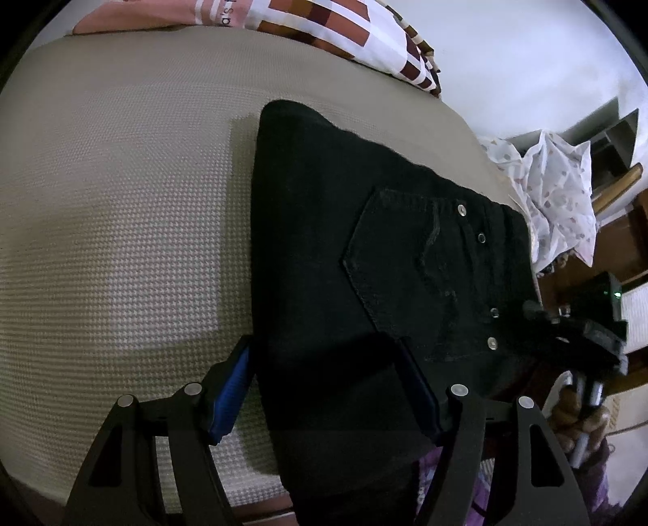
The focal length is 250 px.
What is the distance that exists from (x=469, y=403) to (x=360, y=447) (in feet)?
0.23

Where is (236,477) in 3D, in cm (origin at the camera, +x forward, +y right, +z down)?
(9.4, -4.7, 10.9)

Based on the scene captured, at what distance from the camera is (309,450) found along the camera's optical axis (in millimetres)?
96

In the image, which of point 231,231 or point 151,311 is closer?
point 151,311

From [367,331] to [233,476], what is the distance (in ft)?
0.36

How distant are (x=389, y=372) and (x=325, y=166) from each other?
0.12 metres

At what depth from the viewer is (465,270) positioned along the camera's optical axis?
0.562 ft

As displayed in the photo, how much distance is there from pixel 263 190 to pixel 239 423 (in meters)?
0.13

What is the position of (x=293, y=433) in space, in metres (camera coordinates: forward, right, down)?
(0.099, -0.015, 0.075)

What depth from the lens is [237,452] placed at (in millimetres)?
100

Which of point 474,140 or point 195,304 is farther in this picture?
point 474,140

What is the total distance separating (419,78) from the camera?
37.4cm

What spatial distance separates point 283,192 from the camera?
0.13m

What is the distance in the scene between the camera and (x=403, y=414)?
11.4 cm

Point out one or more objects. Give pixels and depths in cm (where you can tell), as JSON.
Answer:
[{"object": "beige waffle-weave bedspread", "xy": [121, 223], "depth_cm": 10.6}, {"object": "patchwork pillow", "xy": [344, 32]}]

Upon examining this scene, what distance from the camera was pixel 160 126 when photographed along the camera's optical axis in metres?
0.13

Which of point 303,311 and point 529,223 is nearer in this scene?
point 303,311

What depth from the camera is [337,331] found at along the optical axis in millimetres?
119
